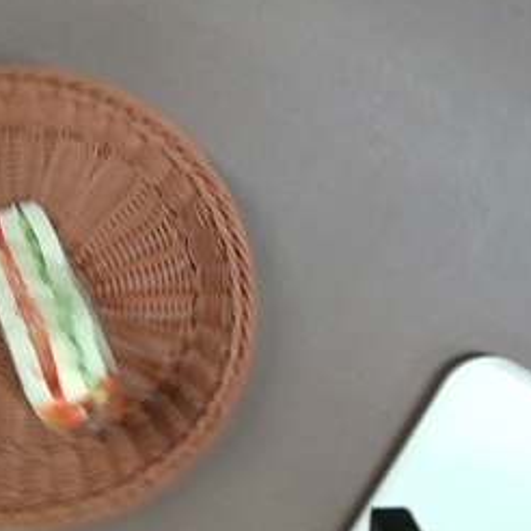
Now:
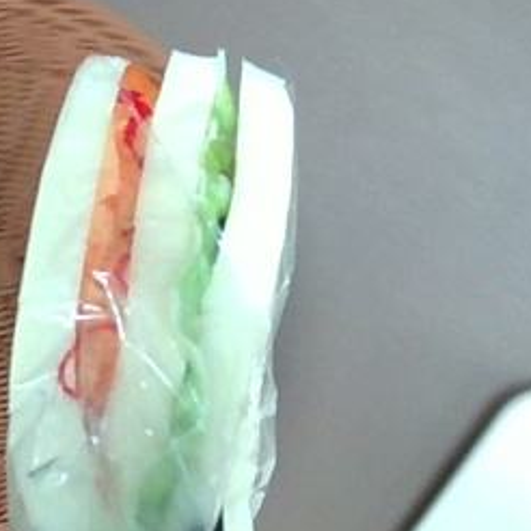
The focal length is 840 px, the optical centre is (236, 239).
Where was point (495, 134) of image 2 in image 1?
[427, 161]
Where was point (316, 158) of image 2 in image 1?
[287, 189]
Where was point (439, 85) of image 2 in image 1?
[381, 124]
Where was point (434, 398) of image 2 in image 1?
[393, 372]
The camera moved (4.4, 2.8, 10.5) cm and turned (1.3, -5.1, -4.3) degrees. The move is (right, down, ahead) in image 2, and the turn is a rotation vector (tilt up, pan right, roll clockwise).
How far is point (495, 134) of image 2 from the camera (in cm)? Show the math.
In image 1: (427, 161)
Lens distortion: small
Corrected for the turn = (427, 161) rotated by (-1.3, 5.1, 4.3) degrees = (512, 196)
Shift in y = 196 − 134 = 62 px
Pixels from centre = 196 − 239 = -43 px
Depth = (focal length × move down − pixels from centre × move ahead) / shift = (840 × 2.8 − (-43) × 10.5) / 62 = (2352 − (-451.5)) / 62 = 2803.5 / 62 = 45.2 cm
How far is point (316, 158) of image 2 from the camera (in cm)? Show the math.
In image 1: (287, 189)
Lens distortion: small
Corrected for the turn = (287, 189) rotated by (-1.3, 5.1, 4.3) degrees = (365, 215)
Shift in y = 215 − 158 = 57 px
Pixels from centre = 215 − 239 = -24 px
Depth = (focal length × move down − pixels from centre × move ahead) / shift = (840 × 2.8 − (-24) × 10.5) / 57 = (2352 − (-252)) / 57 = 2604 / 57 = 45.7 cm
